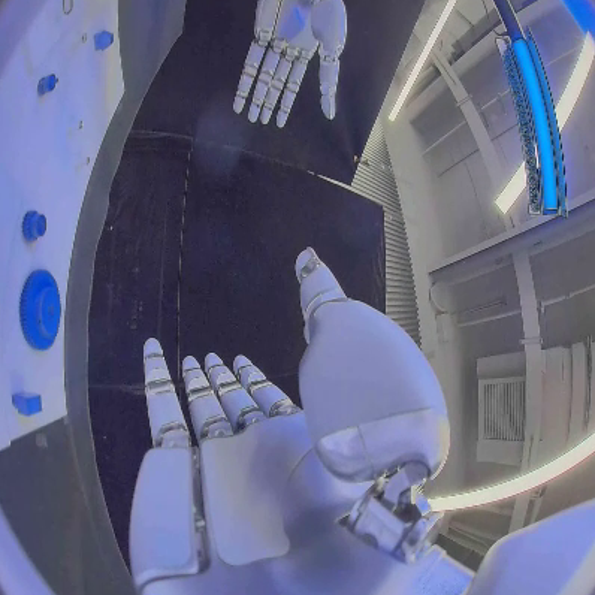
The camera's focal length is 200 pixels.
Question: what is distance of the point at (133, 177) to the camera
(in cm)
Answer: 56.2

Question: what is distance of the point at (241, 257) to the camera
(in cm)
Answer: 80.0

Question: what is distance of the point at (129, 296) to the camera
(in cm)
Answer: 59.2

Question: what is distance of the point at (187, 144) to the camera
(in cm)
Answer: 64.7

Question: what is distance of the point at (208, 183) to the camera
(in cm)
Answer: 71.8

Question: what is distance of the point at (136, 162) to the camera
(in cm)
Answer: 56.0

